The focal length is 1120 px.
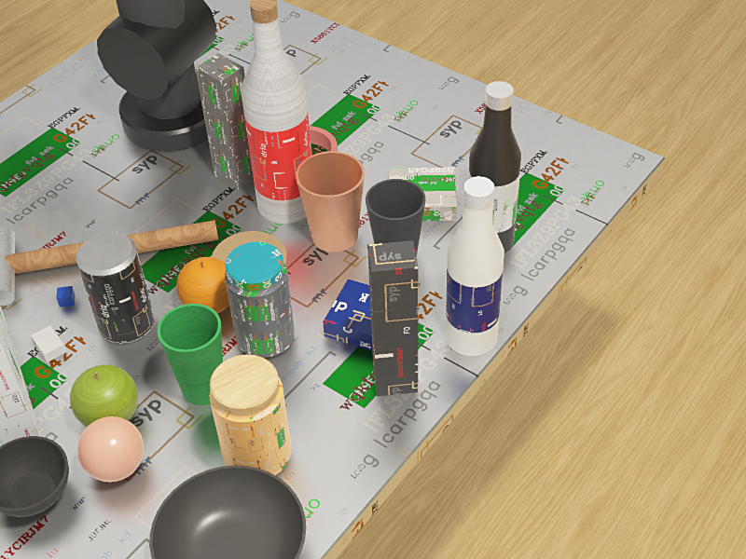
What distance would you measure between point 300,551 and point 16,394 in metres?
0.330

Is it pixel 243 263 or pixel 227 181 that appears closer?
pixel 243 263

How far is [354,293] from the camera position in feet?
4.270

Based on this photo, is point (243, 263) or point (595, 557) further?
point (595, 557)

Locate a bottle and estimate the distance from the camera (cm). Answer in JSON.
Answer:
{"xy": [275, 119], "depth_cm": 130.3}

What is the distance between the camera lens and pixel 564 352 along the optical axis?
2.330 meters

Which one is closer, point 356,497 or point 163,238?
point 356,497

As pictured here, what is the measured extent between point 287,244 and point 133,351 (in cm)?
23.9

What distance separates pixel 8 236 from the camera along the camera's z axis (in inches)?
54.77

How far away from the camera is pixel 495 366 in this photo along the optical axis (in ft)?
4.212

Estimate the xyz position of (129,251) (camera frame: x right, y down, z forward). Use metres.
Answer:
(-0.267, -0.031, 1.227)

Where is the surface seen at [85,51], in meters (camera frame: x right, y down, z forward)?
(-0.436, -0.345, 1.695)

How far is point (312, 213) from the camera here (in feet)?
4.394

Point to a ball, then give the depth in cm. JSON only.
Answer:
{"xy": [110, 449], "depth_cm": 112.3}

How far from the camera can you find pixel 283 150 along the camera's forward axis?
52.67 inches

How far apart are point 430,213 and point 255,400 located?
0.433 metres

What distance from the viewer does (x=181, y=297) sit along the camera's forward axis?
50.89 inches

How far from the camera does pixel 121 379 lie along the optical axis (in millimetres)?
1185

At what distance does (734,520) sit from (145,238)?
4.120 feet
